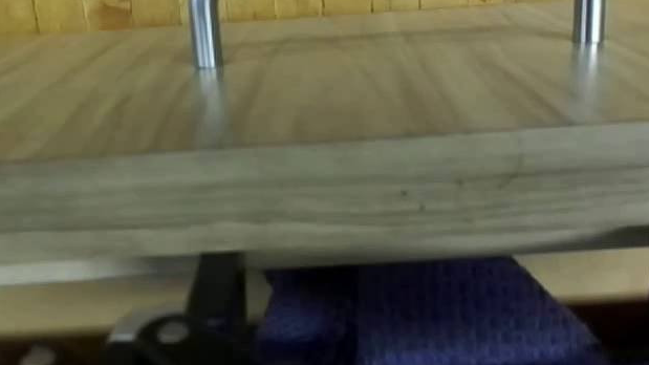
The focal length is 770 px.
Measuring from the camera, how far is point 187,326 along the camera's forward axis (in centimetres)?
11.6

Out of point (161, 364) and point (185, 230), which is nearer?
point (161, 364)

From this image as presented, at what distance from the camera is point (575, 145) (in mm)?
142

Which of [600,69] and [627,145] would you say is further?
[600,69]

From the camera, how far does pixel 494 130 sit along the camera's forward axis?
0.14 metres

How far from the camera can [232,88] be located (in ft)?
0.60

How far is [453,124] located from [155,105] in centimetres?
6.8

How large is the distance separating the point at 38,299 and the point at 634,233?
8.05 inches

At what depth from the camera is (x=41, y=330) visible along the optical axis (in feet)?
0.90

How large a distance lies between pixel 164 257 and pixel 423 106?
61 mm

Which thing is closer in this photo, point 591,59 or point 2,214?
point 2,214

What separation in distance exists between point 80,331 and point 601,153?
0.20 m

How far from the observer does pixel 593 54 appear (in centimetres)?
20.1

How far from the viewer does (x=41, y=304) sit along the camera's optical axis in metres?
0.27

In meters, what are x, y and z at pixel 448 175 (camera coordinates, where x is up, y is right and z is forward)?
(0.001, 0.023, 0.143)

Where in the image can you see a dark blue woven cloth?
(468, 341)

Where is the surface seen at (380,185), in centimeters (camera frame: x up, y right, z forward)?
(0.0, 1.0, 14.3)

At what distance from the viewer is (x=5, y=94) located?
0.634 feet
